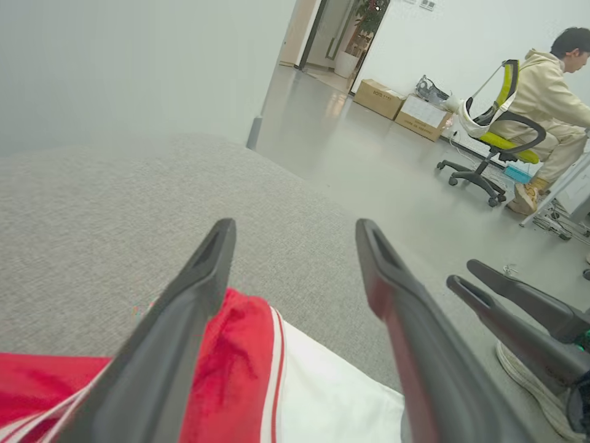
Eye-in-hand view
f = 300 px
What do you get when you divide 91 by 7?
Thirteen

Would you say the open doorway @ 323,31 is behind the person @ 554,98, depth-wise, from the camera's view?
Yes

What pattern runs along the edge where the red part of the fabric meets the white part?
Thin red and white stripes run along that edge.

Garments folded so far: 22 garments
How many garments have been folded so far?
So far, 22 garments have been folded.

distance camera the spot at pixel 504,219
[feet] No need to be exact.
Around 7 ft

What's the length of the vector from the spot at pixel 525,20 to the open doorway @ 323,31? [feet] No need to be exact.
Around 7 ft

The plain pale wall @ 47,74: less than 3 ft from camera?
Yes

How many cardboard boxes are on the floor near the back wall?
Two boxes

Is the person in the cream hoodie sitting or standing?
The person is sitting.

